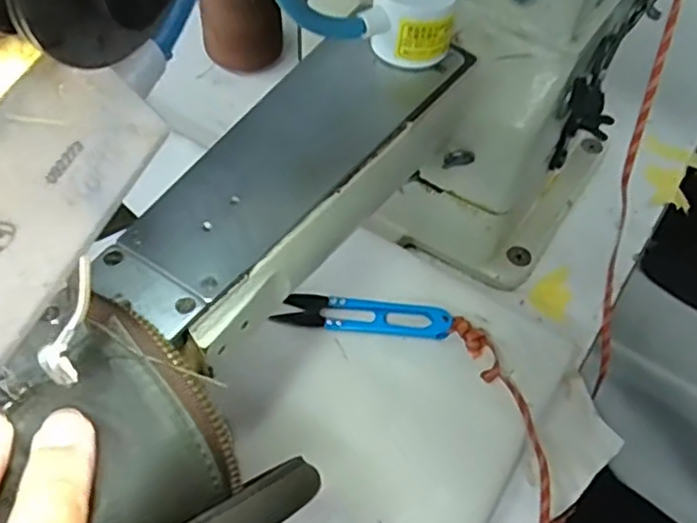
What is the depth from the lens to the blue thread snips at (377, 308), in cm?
37.4
